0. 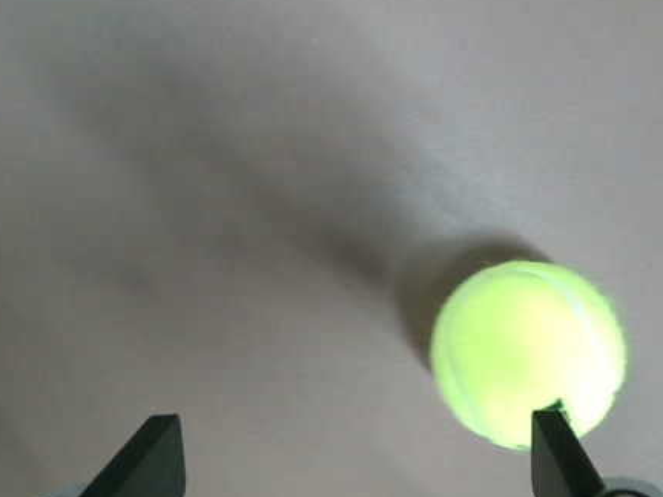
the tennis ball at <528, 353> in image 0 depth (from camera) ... 17.7 cm
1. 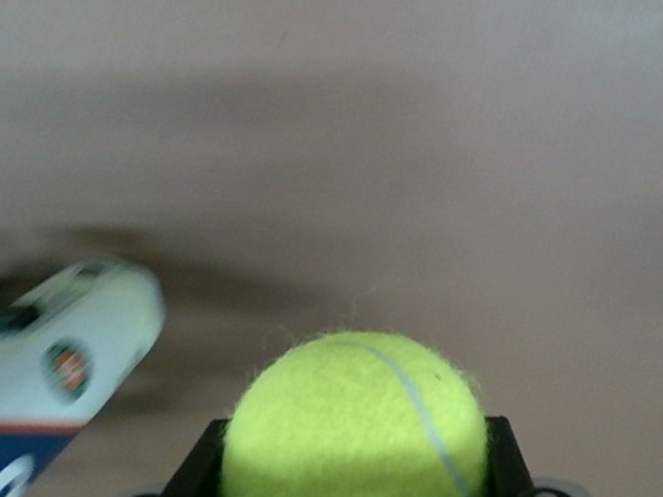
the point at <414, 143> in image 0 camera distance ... 22.3 cm
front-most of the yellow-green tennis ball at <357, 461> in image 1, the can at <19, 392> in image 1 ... the yellow-green tennis ball
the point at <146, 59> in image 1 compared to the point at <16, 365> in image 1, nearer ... the point at <16, 365> in image 1
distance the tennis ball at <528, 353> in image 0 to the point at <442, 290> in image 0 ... 5.9 cm
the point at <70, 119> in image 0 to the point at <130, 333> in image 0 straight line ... 8.3 cm
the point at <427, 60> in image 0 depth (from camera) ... 21.8 cm
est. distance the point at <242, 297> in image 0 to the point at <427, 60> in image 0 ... 11.4 cm
